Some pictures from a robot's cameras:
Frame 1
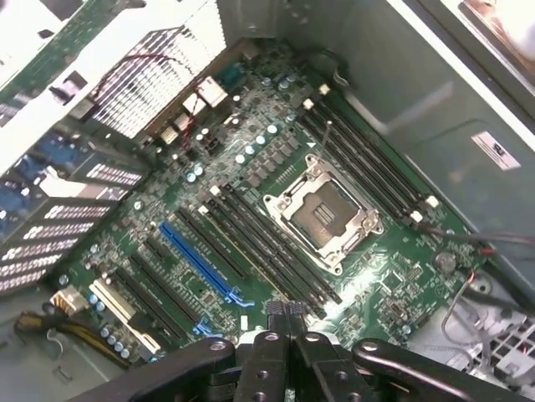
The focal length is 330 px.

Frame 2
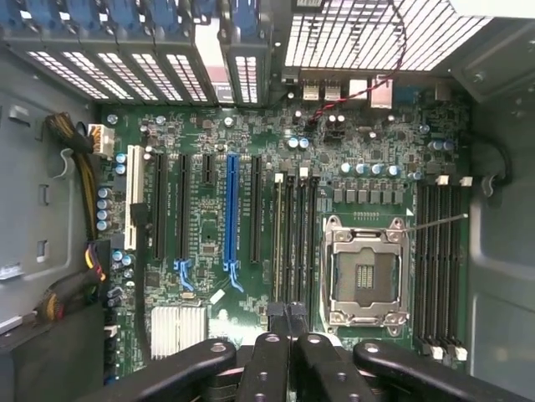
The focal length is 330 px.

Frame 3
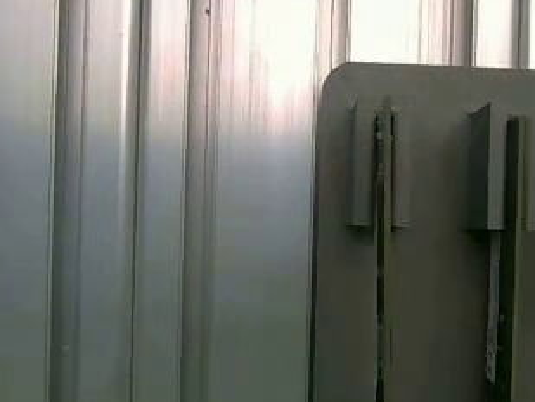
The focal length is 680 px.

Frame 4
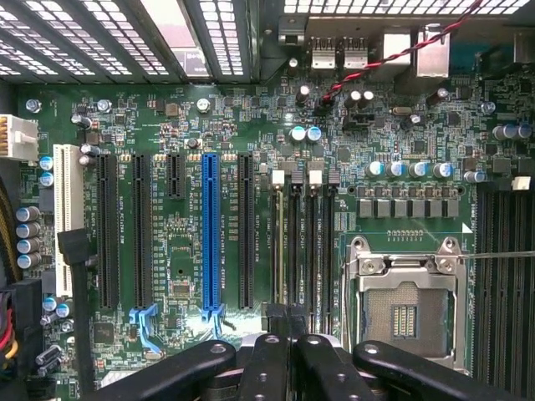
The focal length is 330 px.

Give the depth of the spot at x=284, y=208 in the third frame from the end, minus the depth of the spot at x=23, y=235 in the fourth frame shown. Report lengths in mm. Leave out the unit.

94

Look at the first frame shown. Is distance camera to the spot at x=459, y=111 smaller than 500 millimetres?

Yes.

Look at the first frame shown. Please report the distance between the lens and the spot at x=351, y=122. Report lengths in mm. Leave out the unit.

312

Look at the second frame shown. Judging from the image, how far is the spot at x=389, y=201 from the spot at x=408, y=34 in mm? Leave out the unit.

130

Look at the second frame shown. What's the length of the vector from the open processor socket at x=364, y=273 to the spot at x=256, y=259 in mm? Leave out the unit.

94

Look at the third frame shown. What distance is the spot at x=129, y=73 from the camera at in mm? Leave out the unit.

217

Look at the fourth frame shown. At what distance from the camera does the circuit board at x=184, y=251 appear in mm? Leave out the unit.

196

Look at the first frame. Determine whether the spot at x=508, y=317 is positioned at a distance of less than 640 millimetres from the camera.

Yes.

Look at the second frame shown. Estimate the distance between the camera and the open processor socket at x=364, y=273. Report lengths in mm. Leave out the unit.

280

